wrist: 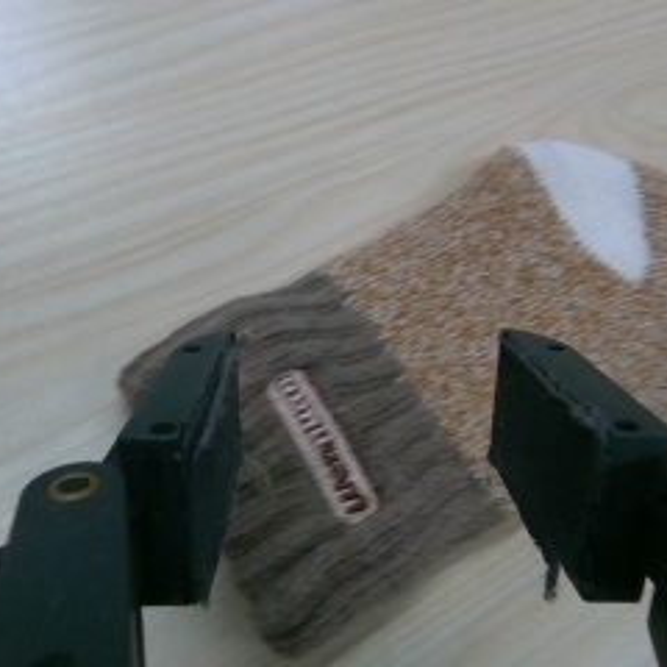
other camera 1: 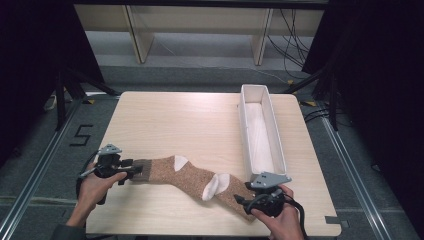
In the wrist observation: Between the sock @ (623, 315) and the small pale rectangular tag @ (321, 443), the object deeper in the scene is the sock.
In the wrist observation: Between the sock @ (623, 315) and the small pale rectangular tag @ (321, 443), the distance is 10.6 cm.
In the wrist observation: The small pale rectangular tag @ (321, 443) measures 1.2 cm across.
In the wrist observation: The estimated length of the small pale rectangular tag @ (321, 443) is 4.2 cm.
